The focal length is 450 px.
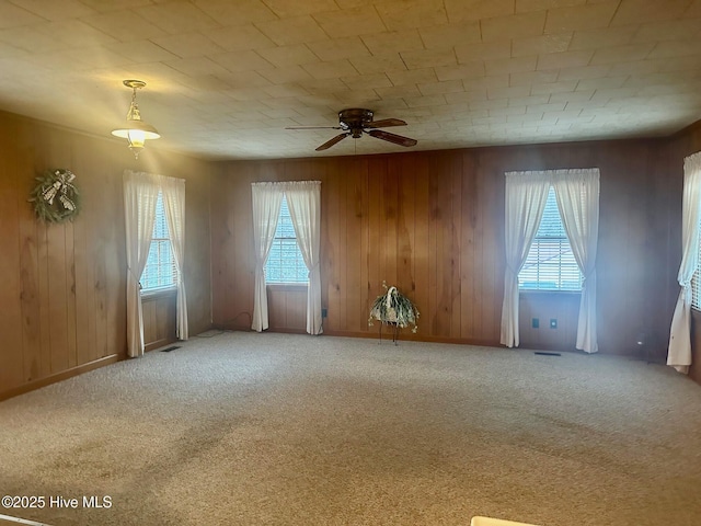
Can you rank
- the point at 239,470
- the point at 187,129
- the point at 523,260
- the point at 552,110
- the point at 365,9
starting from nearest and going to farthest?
the point at 365,9
the point at 239,470
the point at 552,110
the point at 187,129
the point at 523,260

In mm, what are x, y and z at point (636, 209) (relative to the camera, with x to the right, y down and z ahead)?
(3426, -635, 5434)

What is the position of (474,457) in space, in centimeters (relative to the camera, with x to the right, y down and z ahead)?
(82, 128, 299)

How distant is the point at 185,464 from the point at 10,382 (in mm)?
2351

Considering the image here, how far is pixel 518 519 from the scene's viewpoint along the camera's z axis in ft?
7.68

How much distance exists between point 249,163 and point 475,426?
5067 millimetres

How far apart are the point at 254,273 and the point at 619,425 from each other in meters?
5.03

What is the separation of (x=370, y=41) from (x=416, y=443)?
2632mm

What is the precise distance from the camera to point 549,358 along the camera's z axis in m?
5.36

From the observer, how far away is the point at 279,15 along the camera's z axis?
2289 mm

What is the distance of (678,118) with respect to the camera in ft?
14.2

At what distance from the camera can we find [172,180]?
6031 millimetres

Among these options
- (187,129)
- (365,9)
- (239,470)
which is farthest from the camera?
(187,129)

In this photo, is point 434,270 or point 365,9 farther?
point 434,270

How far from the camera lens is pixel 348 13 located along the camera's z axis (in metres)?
2.26

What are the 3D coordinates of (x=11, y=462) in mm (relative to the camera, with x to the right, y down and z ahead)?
(-2168, 1278, 2904)

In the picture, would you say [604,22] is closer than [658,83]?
Yes

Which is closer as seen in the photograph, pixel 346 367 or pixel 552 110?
pixel 552 110

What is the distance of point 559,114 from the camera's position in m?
4.21

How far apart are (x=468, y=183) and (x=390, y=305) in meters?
1.91

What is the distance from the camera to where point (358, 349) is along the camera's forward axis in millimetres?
5930

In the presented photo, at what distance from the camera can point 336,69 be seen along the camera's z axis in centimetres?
302

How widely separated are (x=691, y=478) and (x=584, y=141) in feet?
13.0
